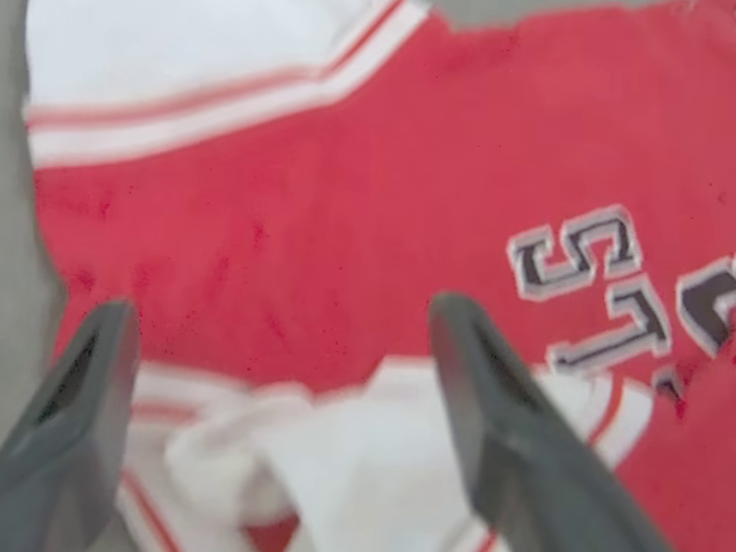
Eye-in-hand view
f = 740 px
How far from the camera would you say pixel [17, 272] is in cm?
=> 19.4
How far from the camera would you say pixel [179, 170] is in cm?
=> 23.0
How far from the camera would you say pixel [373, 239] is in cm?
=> 24.7
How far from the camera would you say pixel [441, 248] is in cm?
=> 25.7
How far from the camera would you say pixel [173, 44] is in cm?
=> 25.1
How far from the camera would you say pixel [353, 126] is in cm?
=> 26.6
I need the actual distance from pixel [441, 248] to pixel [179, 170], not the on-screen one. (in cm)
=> 9.3
